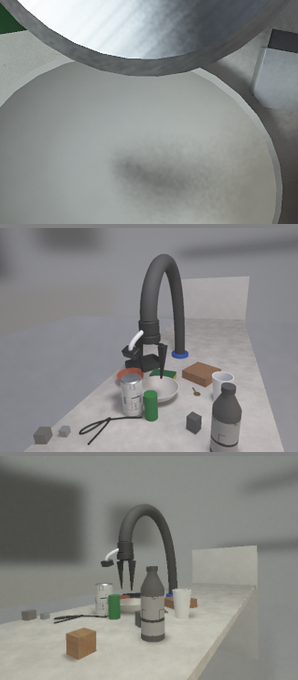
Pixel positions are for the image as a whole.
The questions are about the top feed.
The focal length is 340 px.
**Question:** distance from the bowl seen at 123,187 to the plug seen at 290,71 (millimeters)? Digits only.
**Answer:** 114

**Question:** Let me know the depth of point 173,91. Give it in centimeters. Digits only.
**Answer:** 17.5

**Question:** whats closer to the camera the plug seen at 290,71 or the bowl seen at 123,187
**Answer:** plug

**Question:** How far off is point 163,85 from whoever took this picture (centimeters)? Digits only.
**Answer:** 17.3

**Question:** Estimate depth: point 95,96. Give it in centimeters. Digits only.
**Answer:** 18.2

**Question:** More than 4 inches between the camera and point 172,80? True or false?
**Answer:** True.

